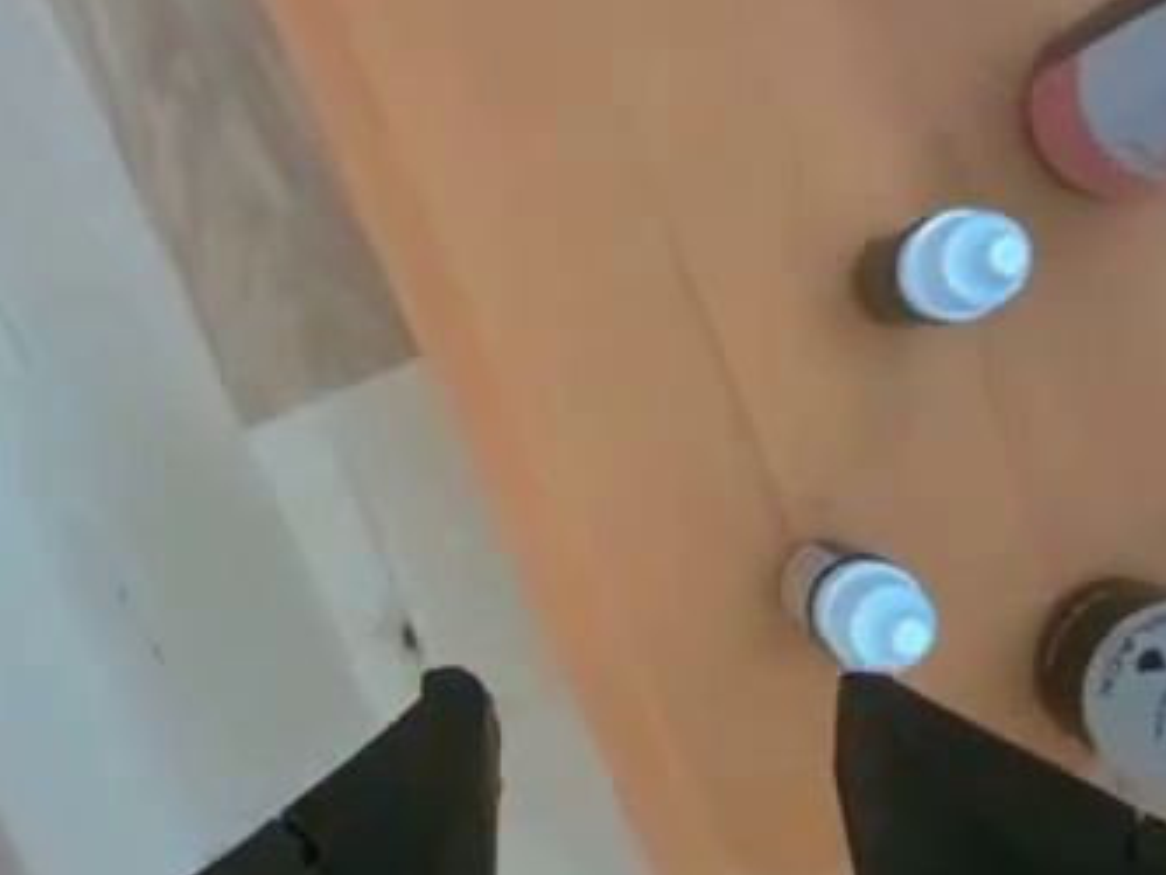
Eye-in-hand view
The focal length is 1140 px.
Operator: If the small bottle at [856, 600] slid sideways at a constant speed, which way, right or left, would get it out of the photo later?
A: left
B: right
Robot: A
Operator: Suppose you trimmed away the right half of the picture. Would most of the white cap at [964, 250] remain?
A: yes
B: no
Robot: B
